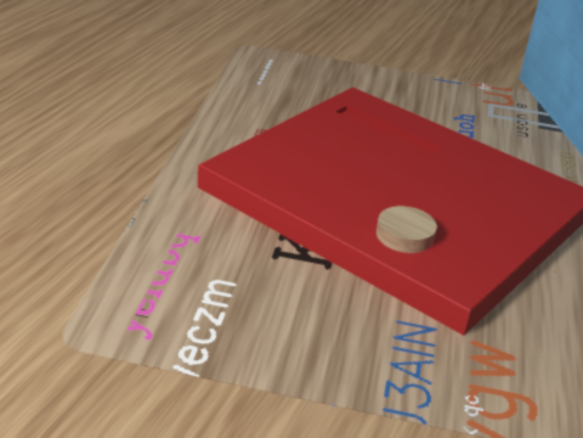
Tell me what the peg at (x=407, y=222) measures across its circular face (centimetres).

2.7

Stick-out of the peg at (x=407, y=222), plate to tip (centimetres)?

0.7

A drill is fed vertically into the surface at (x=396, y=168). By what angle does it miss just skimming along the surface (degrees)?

90

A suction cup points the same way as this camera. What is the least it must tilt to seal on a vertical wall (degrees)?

34

